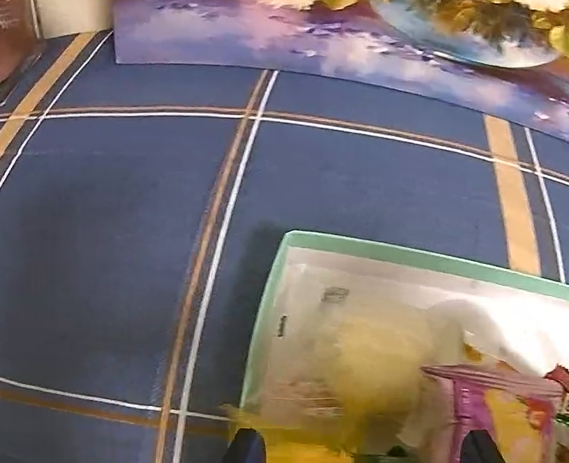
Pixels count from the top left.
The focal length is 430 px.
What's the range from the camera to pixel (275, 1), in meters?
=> 0.326 meters
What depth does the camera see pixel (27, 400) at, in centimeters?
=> 20.1 centimeters
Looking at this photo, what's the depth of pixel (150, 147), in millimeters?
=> 310 millimeters
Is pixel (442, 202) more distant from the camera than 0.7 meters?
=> no
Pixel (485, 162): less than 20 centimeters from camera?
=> no
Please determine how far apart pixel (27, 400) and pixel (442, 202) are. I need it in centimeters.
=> 29.6 centimeters
